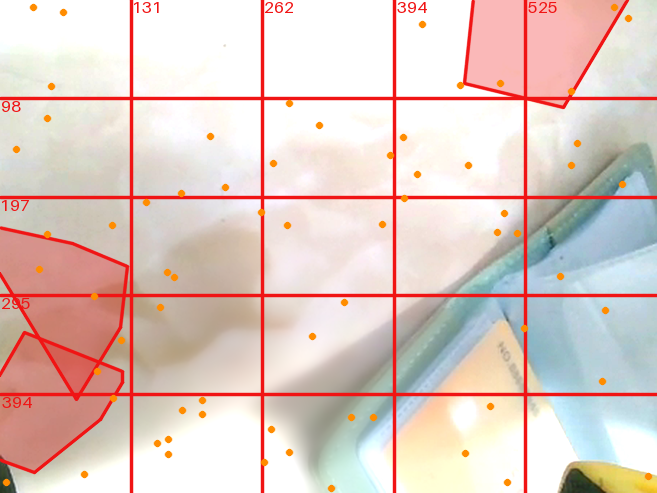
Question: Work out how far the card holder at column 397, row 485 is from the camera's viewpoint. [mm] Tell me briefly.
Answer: Roughly 132 millimeters from the viewpoint.

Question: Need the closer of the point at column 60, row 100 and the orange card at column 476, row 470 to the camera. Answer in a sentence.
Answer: The point at column 60, row 100 is closer.

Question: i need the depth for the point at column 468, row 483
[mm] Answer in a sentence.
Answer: Its depth is about 144 millimeters.

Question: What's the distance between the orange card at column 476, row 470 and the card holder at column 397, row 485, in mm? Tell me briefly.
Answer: Just about 26 millimeters.

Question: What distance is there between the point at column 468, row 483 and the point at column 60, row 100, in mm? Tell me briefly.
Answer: Just about 130 millimeters.

